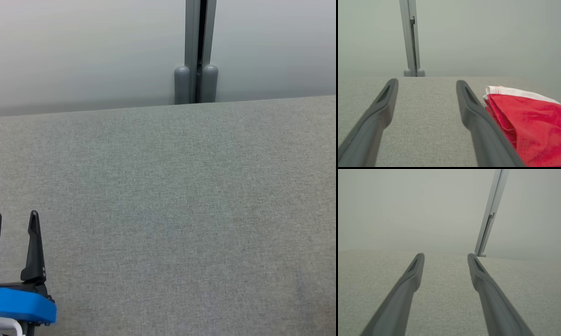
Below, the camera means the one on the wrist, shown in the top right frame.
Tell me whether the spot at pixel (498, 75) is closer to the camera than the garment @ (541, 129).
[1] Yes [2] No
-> 2
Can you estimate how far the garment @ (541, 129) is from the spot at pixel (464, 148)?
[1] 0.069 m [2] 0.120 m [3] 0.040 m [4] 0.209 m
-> 2
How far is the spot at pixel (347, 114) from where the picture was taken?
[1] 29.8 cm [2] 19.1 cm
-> 1
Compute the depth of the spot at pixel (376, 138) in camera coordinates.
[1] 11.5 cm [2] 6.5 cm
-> 2
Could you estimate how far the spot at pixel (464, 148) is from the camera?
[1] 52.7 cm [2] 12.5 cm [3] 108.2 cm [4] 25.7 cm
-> 4
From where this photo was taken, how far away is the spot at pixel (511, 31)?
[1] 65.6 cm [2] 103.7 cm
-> 1
